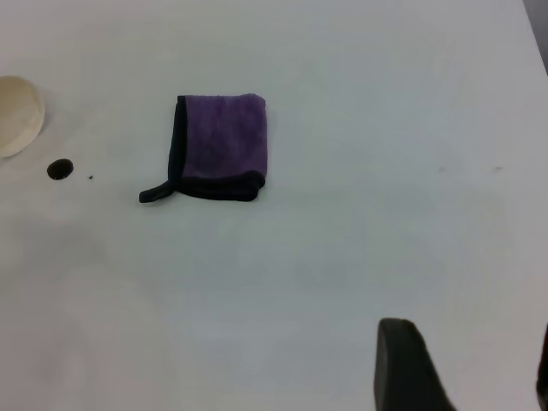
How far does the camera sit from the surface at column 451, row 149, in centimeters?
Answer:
Around 58.5 centimeters
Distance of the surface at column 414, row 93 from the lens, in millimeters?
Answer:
Around 627 millimeters
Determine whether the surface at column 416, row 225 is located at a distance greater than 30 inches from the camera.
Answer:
No
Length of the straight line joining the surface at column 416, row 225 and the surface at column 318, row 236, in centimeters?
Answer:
Around 9.9 centimeters
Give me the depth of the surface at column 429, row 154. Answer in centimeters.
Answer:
Around 58.1 centimeters
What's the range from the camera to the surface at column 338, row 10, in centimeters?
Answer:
Around 70.2 centimeters
